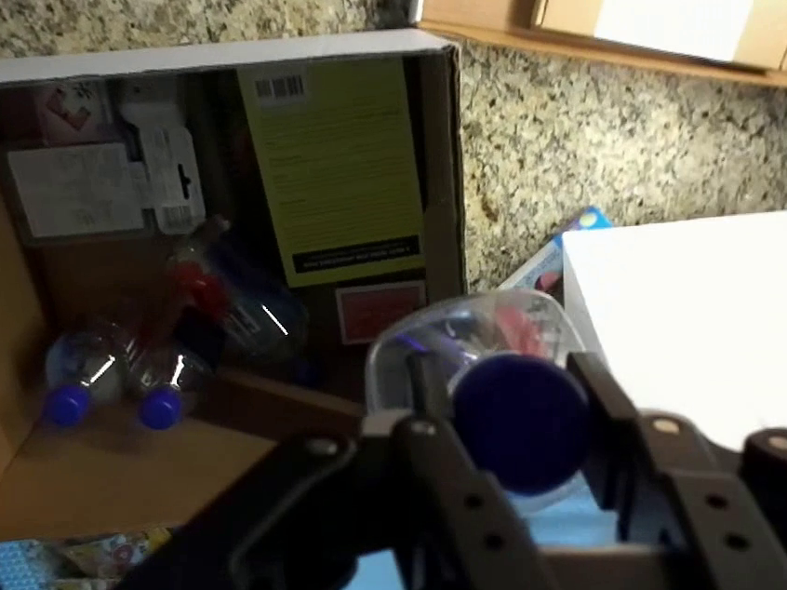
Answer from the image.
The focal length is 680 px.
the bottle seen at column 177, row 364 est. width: 0.06 meters
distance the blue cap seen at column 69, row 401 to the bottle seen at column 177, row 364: 0.09 meters
